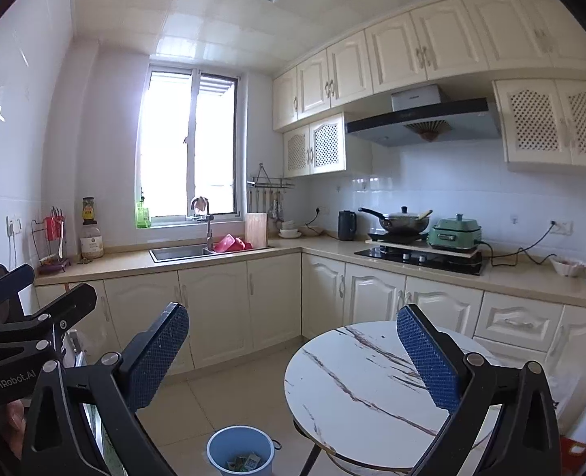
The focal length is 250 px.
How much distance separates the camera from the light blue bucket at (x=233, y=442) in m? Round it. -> 0.7 metres.
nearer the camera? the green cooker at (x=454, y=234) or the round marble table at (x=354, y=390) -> The round marble table.
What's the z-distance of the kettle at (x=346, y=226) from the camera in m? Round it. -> 2.0 metres.
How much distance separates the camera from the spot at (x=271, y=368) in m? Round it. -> 1.6 metres.
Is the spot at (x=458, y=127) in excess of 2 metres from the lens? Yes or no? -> No.
